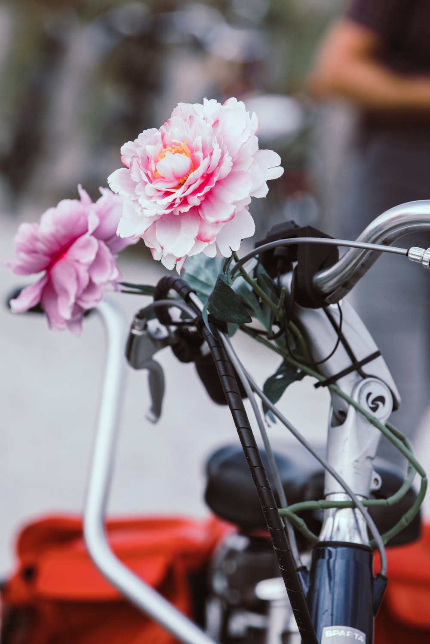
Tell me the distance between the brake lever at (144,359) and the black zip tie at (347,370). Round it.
18 cm
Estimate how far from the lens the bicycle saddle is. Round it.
118 cm
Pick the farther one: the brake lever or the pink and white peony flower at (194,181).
The brake lever
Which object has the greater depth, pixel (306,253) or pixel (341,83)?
Pixel (341,83)
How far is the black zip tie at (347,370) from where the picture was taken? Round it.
87 cm
